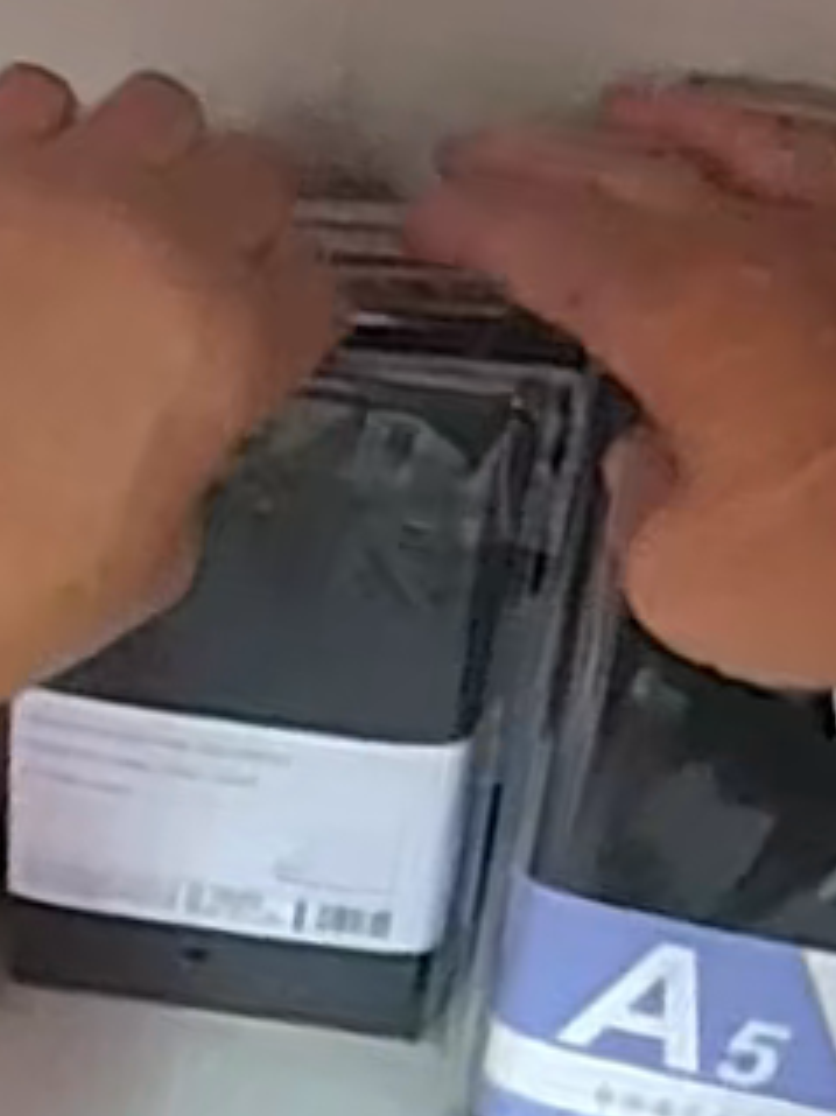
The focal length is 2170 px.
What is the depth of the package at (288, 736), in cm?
47.6
